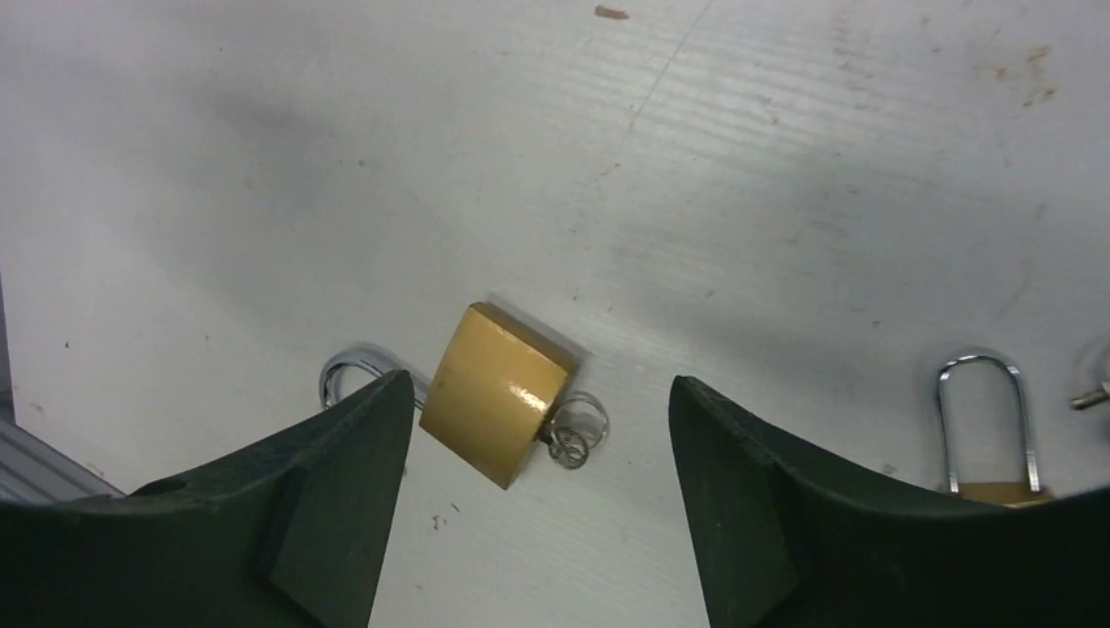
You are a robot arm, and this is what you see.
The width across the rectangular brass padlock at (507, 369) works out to 5.1 cm.
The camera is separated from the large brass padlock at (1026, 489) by 17.9 cm.
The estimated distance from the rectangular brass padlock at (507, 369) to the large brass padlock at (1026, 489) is 18.0 cm.
